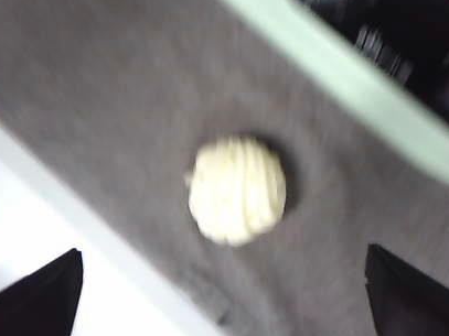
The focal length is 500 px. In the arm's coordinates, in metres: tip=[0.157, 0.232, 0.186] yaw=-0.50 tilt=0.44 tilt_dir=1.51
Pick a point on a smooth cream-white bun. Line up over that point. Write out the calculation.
Smooth cream-white bun: at (238, 183)
Spot straight below the gripper: (274, 209)
Error right in the picture: about -0.018 m
Error up in the picture: about 0.013 m
Picture right, in the arm's axes = (cos(yaw), sin(yaw)) = (cos(-0.50), sin(-0.50)) = (0.878, -0.479)
Picture up, in the arm's axes = (-sin(yaw), cos(yaw)) = (0.479, 0.878)
Move = error right * picture right + error up * picture up = -0.018 * (0.878, -0.479) + 0.013 * (0.479, 0.878) = (-0.010, 0.020) m
Target = tip + move = (0.157, 0.232) + (-0.010, 0.020) = (0.147, 0.252) m
Length of the move = sqrt((-0.010)^2 + 0.020^2) = 0.022 m
Lined up already (within 0.02 m)? 0.022 >= 0.02, so no
